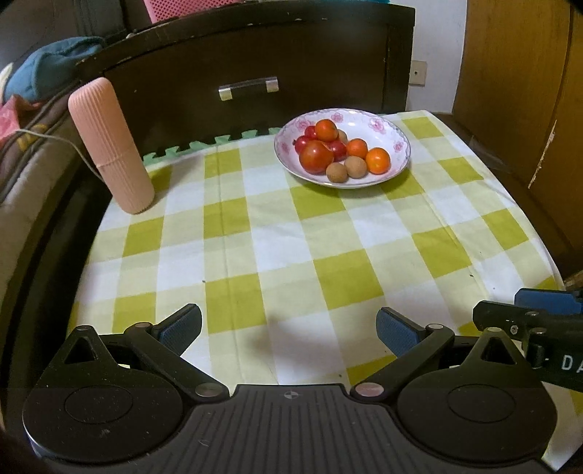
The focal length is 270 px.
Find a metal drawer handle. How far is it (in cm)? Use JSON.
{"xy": [268, 84], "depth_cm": 36.1}
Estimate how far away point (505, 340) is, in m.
0.069
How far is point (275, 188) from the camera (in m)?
0.347
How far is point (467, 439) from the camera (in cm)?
3.7
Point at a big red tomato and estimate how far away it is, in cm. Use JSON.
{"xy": [316, 157], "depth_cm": 31.9}
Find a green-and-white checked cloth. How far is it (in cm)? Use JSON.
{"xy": [290, 267], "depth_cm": 27.6}
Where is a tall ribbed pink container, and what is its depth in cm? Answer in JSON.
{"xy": [94, 106], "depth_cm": 20.9}
